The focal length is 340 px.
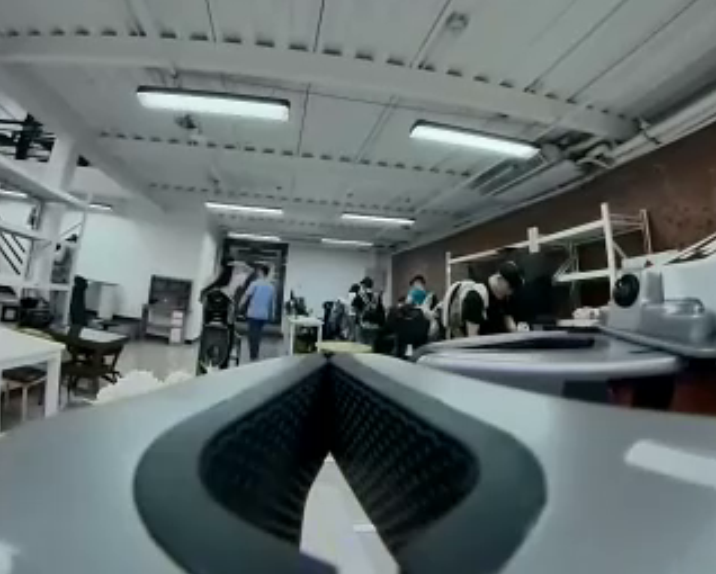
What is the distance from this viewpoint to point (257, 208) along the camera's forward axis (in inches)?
196.32

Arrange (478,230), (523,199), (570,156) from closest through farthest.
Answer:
(570,156) < (523,199) < (478,230)

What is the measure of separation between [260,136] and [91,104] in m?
1.96

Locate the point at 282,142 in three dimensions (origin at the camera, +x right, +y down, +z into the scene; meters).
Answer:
(-0.884, -1.665, 3.643)

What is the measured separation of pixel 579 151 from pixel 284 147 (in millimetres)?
3393

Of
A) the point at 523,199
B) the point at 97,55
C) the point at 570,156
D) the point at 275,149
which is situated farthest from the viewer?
the point at 523,199

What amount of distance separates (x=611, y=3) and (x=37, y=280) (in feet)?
18.25

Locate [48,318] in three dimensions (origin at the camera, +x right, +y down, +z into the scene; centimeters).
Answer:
(-290.4, 48.8, 259.2)

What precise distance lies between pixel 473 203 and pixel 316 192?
249.7cm

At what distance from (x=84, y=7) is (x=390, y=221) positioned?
4.72 m

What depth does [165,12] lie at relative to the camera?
154.4 cm

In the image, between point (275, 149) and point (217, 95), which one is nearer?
point (217, 95)

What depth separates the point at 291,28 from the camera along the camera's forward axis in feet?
5.91

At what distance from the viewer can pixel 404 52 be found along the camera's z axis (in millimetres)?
2084

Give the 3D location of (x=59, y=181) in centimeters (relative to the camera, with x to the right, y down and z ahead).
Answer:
(-336.5, -99.3, 288.1)

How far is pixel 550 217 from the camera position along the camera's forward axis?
165.51 inches

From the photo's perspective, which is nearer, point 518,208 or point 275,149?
point 275,149

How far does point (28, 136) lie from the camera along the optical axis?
452.4 centimetres

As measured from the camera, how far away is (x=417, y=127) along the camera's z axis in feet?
8.20

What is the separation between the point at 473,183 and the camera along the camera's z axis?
4.47 metres

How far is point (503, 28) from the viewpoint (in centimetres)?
176.5

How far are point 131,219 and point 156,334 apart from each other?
1997 mm

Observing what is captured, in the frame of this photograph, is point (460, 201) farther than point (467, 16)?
Yes
